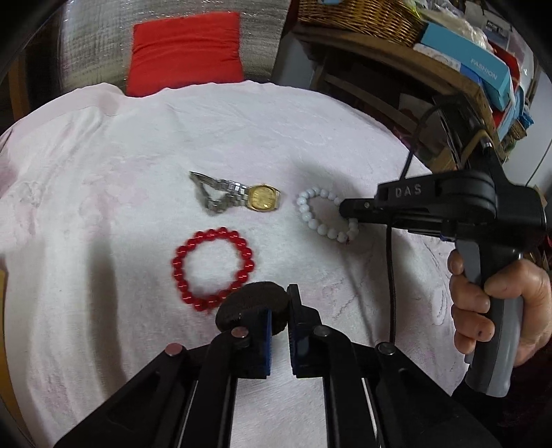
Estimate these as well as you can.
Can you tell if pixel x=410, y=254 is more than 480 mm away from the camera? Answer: no
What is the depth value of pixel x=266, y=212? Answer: Looks like 187 mm.
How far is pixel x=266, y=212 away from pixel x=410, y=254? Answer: About 163 mm apart.
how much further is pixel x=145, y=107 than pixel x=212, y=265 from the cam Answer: It's 172 mm deeper.
